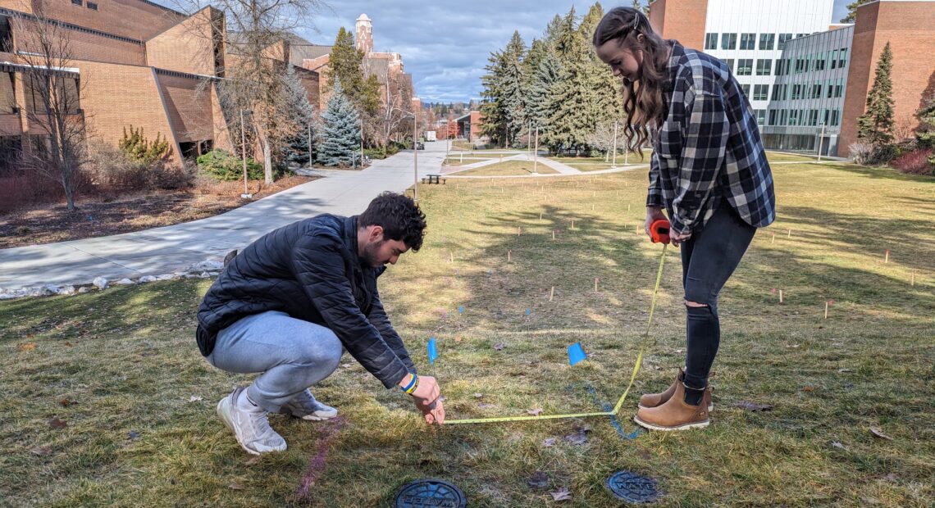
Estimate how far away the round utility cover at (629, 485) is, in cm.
252.0
